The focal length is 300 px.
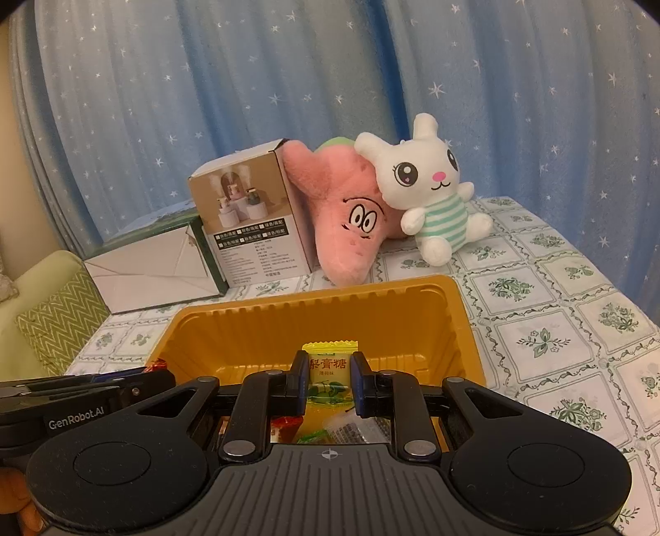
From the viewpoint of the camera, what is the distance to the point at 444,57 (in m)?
0.40

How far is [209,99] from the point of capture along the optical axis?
64.5 centimetres

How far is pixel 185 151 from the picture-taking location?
69.2 cm

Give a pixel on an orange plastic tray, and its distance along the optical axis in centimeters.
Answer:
(314,305), 26.3 centimeters

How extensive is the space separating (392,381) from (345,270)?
0.857 feet

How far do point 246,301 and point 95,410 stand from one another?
0.19m

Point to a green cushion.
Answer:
(54, 322)

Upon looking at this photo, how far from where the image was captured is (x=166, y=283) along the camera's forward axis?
446 mm

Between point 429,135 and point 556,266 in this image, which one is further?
point 429,135

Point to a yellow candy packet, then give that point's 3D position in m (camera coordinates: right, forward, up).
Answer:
(330, 365), at (0.001, 0.137, -0.036)

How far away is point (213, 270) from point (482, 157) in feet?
1.68

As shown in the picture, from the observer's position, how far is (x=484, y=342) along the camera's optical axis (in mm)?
259

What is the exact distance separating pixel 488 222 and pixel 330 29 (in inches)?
16.69

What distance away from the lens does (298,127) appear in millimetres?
612

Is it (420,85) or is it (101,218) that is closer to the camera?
(420,85)

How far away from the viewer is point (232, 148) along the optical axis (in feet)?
2.35

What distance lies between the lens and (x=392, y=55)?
43.0 centimetres

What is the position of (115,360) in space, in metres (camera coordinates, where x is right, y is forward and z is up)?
(-0.317, 0.368, -0.112)

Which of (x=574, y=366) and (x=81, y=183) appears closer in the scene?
(x=574, y=366)

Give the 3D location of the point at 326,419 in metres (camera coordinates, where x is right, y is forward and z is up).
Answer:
(-0.002, 0.223, -0.104)
